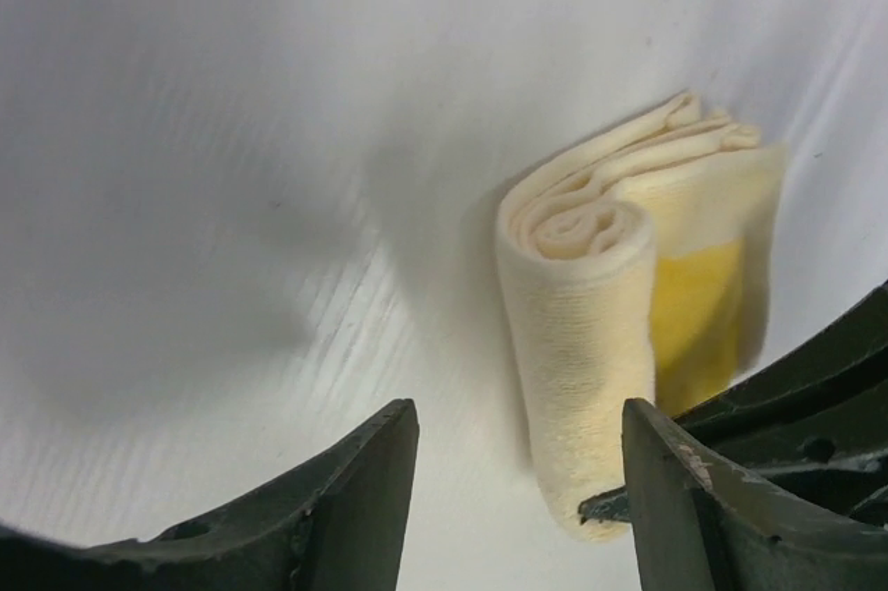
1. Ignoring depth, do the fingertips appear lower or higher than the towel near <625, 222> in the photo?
lower
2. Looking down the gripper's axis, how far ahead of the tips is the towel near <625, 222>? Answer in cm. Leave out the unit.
4.5
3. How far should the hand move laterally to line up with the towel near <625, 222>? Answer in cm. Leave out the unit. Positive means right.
2.9
